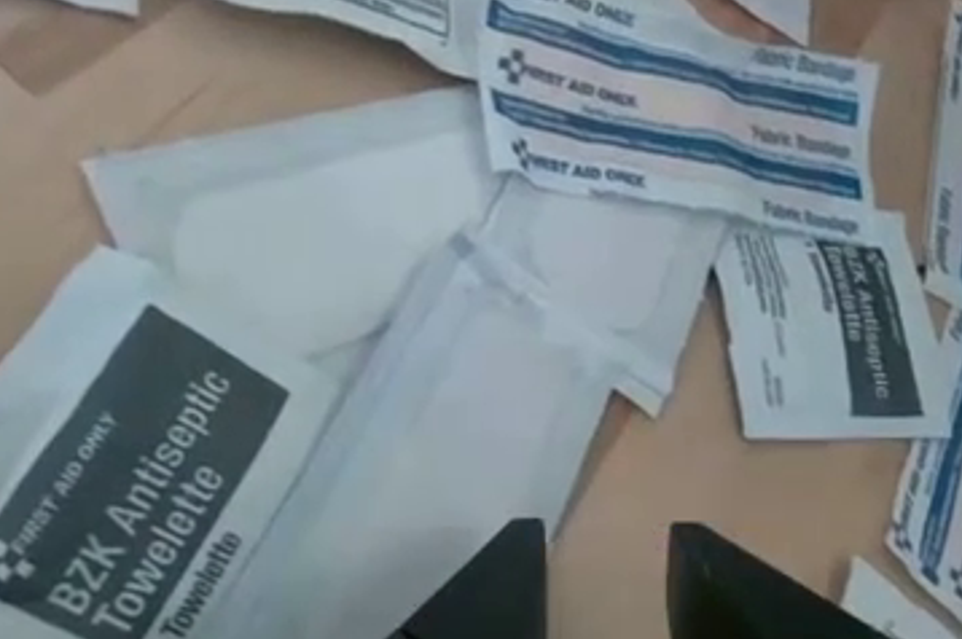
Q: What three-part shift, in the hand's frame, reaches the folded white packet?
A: 19 mm to the left, 13 mm up and 25 mm forward
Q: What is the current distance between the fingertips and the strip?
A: 97 mm
